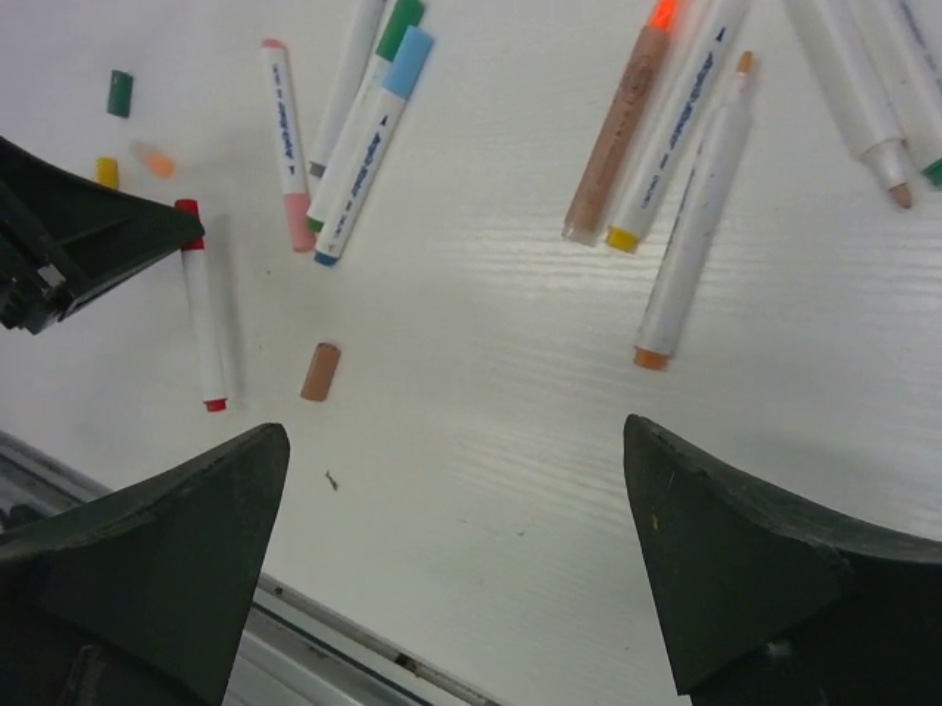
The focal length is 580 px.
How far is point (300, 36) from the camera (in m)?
0.317
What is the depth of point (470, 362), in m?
0.264
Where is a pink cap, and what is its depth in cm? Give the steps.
Pixel: (296, 202)
Endpoints: (296, 195), (305, 251)
Size in the image = √((305 − 296)² + (251 − 195)²) = 57 px
Physical size ≈ 3.2 cm
Depth = focal length × physical size ÷ size in the image = 580 × 3.2 ÷ 57 = 32.6 cm
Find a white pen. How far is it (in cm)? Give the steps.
Pixel: (730, 121)
Endpoints: (649, 368), (751, 58)
Size in the image = √((751 − 649)² + (368 − 58)²) = 326 px
Physical size ≈ 11.1 cm
Depth = focal length × physical size ÷ size in the image = 580 × 11.1 ÷ 326 = 19.7 cm
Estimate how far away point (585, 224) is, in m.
0.226
